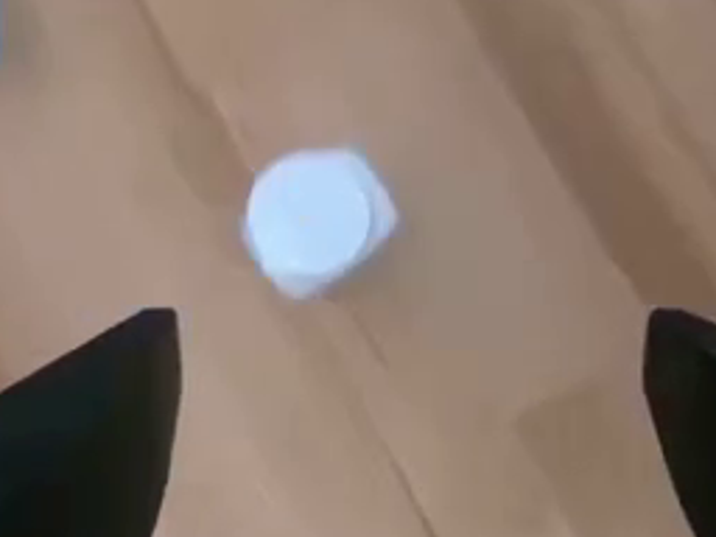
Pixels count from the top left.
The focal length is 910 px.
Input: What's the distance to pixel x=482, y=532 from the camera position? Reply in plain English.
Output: Depth: 357 millimeters.
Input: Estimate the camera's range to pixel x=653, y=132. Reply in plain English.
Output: Maybe 358 millimeters.
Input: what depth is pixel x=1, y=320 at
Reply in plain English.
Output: It's 372 millimeters away.
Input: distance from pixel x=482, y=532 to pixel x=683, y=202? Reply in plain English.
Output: I get 149 millimeters.
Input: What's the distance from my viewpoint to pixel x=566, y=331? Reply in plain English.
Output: Close to 358 millimeters.
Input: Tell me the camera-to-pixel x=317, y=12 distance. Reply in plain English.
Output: I'd say 368 millimeters.
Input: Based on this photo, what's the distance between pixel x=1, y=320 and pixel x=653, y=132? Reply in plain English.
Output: Best guess: 273 millimeters.
